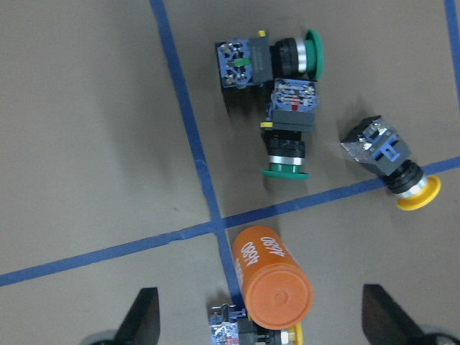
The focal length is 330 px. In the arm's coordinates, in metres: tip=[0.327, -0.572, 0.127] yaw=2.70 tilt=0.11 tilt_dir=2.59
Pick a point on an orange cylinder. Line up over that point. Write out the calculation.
Orange cylinder: at (271, 287)
Going straight down, the gripper lands at: (230, 220)
Gap right in the image ≈ 0.018 m
Gap up in the image ≈ -0.025 m
Image right, in the arm's axes = (cos(yaw), sin(yaw)) = (cos(2.70), sin(2.70)) = (-0.904, 0.427)
Image up, in the arm's axes = (-sin(yaw), cos(yaw)) = (-0.427, -0.904)
Move = gap right · image right + gap up · image up = 0.018 · (-0.904, 0.427) + (-0.025) · (-0.427, -0.904) = (-0.006, 0.030) m
New position = tip + move = (0.327, -0.572) + (-0.006, 0.030) = (0.321, -0.542) m
Length of the move = √((-0.006)² + 0.030²) = 0.031 m
Lined up to begin with (within 0.02 m)? 0.031 ≥ 0.02, so no
